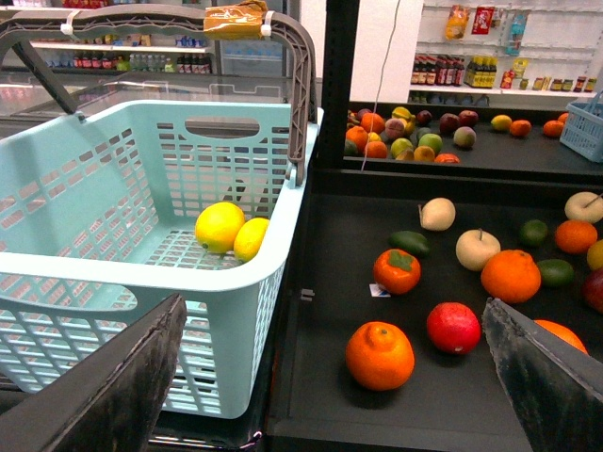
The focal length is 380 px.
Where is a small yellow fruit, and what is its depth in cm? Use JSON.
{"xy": [250, 237], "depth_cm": 47.7}
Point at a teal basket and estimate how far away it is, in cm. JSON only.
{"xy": [105, 192], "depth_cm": 46.3}
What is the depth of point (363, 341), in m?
0.516
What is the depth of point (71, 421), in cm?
6.0
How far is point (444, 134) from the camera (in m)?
1.584
